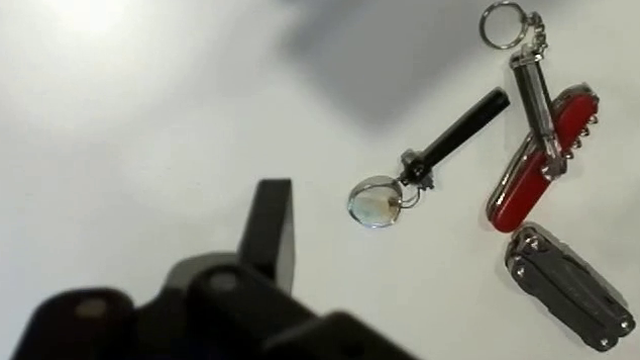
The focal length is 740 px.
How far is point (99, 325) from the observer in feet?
0.350

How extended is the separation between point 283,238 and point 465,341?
0.351 metres

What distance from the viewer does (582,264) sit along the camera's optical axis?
43.7 centimetres

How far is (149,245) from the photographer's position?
409mm

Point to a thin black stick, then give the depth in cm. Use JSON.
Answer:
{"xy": [464, 132], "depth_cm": 40.7}

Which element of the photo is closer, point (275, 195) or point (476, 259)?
point (275, 195)

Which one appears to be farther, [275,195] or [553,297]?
[553,297]

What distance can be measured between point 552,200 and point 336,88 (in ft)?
0.488

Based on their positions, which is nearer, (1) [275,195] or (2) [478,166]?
(1) [275,195]

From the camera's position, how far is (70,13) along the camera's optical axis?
362 millimetres

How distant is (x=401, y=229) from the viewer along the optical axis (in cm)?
42.8

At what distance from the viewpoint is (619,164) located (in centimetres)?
43.4

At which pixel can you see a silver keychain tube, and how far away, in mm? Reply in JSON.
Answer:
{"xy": [535, 100], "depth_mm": 396}

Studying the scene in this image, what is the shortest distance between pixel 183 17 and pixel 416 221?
17.3cm

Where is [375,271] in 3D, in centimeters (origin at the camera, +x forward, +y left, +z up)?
(43.5, -3.2, -5.3)

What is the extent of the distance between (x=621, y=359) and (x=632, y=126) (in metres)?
0.159

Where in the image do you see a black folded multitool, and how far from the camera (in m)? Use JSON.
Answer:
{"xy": [569, 287], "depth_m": 0.431}

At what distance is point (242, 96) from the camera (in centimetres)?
38.8

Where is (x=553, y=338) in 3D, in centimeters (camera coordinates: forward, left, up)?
(47.0, -14.7, -9.9)

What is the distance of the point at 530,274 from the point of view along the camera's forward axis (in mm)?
426

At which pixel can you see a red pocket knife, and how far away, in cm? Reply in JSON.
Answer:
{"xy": [523, 195], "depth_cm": 41.7}
